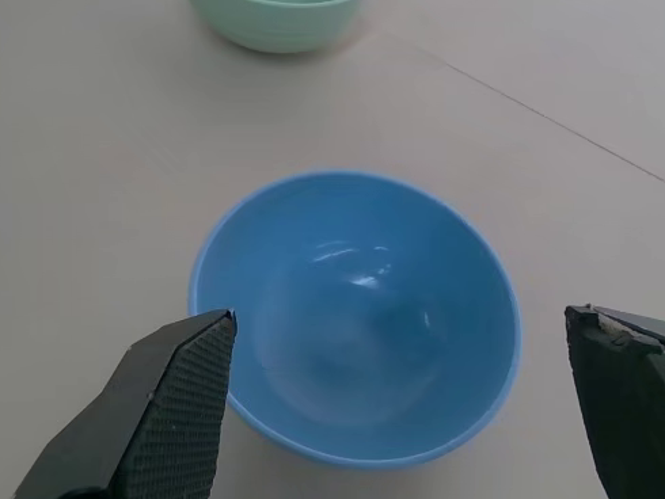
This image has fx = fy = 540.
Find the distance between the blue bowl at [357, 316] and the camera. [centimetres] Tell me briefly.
Seen from the camera, the blue bowl at [357, 316] lies at a depth of 24.6 cm.
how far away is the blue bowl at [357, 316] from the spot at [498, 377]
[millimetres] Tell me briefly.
Between the spot at [498, 377] and the blue bowl at [357, 316], the distance is 76 mm.
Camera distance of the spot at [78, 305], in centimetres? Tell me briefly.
From the lens, the spot at [78, 305] is about 24.7 cm away.
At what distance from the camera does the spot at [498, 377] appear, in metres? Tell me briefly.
From the lens, the spot at [498, 377] is about 0.190 m away.
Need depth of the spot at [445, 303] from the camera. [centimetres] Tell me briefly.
Relative to the camera, the spot at [445, 303] sits at a depth of 23.7 cm.
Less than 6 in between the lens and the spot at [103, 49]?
Nope
